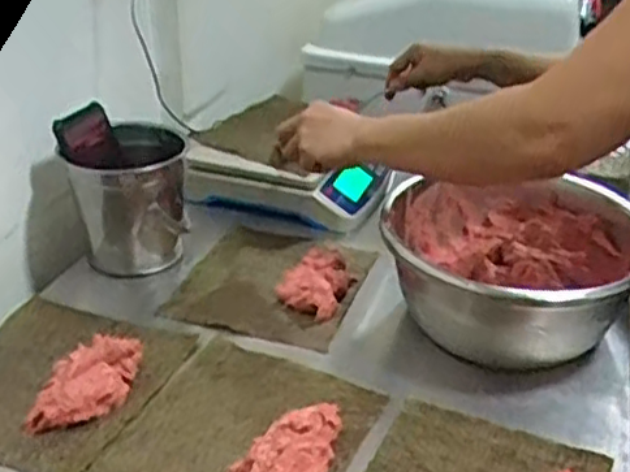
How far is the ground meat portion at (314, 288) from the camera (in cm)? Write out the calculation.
Edges: (334, 247), (300, 312)
Physical span ≈ 7.9 cm
Apparent span = √((334 − 300)² + (312 − 247)²) = 73 px
Focal length ≈ 820 px
Depth = focal length × physical span ÷ apparent span = 820 × 7.9 ÷ 73 = 88.7 cm
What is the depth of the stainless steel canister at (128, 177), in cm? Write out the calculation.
Edges: (99, 102), (99, 272)
Physical span ≈ 19.0 cm
Apparent span = 272 − 102 = 170 px
Depth = focal length × physical span ÷ apparent span = 820 × 19.0 ÷ 170 = 91.6 cm
